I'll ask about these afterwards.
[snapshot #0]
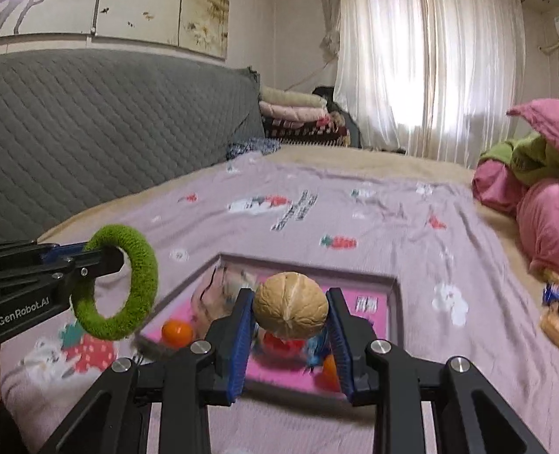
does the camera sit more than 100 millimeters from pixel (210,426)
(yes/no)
yes

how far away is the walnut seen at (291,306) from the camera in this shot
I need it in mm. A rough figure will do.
98

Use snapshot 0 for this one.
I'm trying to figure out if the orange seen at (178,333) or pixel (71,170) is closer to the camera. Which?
orange seen at (178,333)

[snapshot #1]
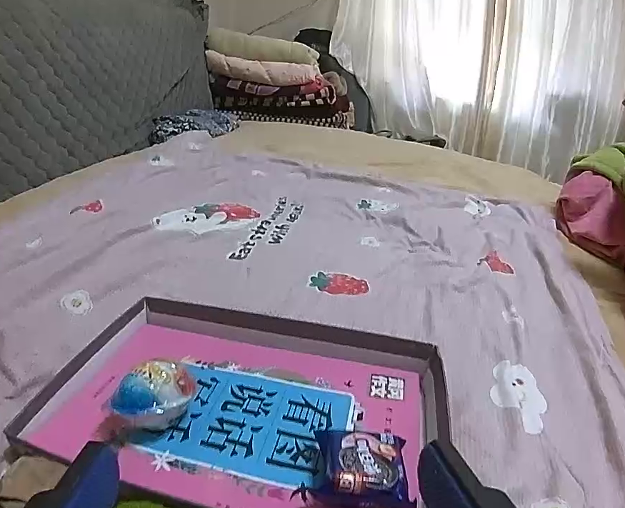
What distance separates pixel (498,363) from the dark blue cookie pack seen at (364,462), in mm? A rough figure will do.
240

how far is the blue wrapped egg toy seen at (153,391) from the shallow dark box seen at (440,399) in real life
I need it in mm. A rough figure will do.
224

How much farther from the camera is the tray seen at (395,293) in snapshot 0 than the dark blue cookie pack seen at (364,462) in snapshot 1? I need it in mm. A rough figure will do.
101

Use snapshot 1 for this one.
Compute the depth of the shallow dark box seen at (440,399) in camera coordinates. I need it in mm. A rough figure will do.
333

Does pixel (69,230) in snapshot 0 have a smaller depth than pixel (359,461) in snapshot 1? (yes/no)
no

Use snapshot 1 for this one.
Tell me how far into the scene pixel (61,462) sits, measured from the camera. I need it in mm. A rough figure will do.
219

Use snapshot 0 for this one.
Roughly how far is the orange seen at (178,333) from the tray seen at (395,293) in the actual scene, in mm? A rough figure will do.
298

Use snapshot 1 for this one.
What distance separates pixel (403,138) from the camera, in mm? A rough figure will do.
2644

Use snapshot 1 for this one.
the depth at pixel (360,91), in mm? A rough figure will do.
2532

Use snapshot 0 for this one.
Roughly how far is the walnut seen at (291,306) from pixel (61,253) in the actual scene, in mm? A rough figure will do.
160

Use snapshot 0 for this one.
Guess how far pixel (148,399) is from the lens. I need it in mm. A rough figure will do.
60

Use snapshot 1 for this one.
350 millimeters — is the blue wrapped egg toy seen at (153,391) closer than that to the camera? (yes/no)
yes

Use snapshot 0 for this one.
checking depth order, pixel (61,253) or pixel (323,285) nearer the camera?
pixel (61,253)

